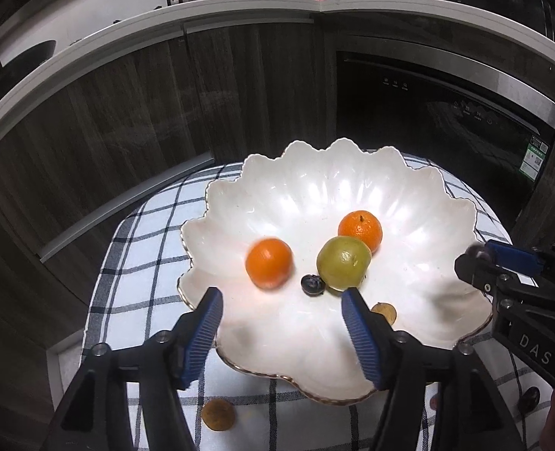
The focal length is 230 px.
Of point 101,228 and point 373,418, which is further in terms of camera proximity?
point 101,228

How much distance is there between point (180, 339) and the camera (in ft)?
0.23

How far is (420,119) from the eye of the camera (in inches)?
17.08

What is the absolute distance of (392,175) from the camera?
25.9 cm

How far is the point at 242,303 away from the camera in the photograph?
19.3cm

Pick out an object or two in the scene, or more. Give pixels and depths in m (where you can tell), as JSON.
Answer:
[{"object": "checked cloth", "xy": [144, 239], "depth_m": 0.282}, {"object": "small brown longan", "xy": [385, 312]}, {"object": "built-in appliance", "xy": [437, 125], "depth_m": 0.403}, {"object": "green pear-like fruit", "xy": [344, 263], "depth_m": 0.178}, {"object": "dark blueberry", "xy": [312, 285], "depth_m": 0.197}, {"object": "scalloped white bowl", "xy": [323, 186], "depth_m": 0.290}]

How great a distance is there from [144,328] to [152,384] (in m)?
0.19

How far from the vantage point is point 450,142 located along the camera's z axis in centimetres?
39.6

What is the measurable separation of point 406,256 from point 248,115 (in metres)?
0.51

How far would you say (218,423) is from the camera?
118 millimetres

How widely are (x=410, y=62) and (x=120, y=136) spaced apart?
0.67 m

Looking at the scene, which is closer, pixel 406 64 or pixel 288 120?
pixel 406 64

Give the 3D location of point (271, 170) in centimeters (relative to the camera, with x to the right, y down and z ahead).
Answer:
(-0.8, -6.7, 27.7)

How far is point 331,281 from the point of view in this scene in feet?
0.61

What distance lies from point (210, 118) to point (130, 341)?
19.74 inches

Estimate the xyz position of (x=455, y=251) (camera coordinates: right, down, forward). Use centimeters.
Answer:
(17.9, 2.4, 18.4)

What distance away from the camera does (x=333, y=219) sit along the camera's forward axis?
0.899 feet

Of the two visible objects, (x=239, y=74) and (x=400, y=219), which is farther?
(x=239, y=74)
